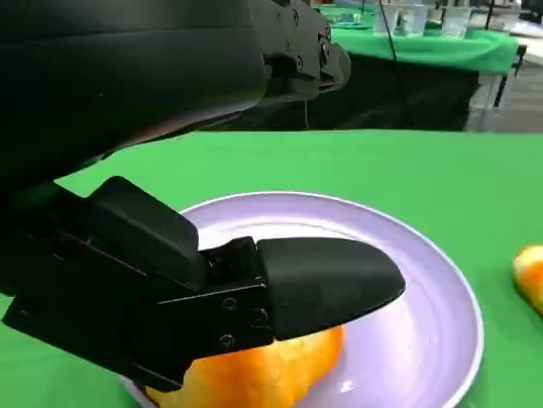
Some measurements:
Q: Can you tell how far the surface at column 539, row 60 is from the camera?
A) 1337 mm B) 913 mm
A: B
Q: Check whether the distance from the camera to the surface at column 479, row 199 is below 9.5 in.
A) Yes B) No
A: B
